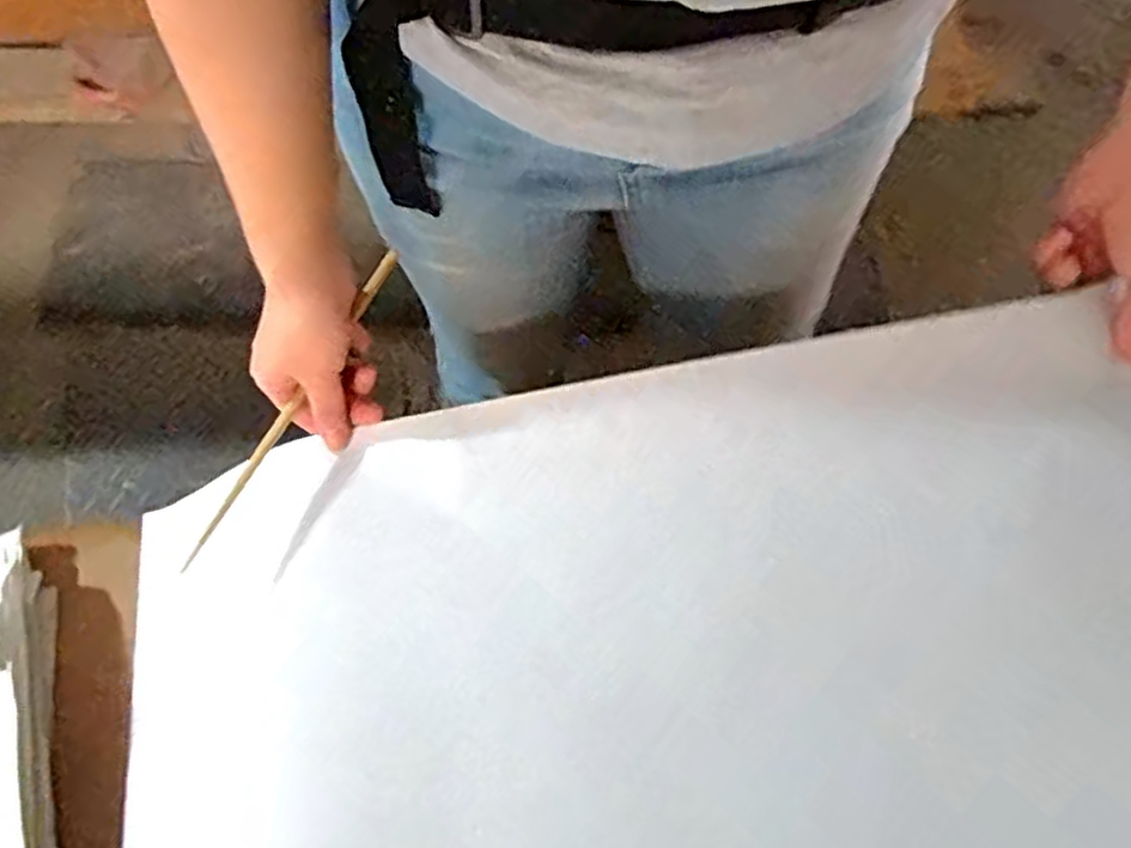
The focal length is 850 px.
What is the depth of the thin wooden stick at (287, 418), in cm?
52.6
